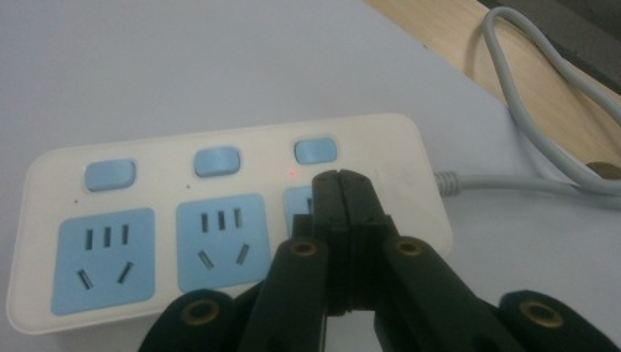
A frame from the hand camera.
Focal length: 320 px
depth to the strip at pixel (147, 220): 0.122 m
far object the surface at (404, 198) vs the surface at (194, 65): The surface at (194, 65)
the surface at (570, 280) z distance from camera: 0.161 m
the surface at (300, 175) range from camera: 0.135 m
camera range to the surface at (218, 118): 0.177 m
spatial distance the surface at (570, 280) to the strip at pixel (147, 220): 0.202 m
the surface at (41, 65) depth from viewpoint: 0.178 m
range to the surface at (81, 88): 0.175 m
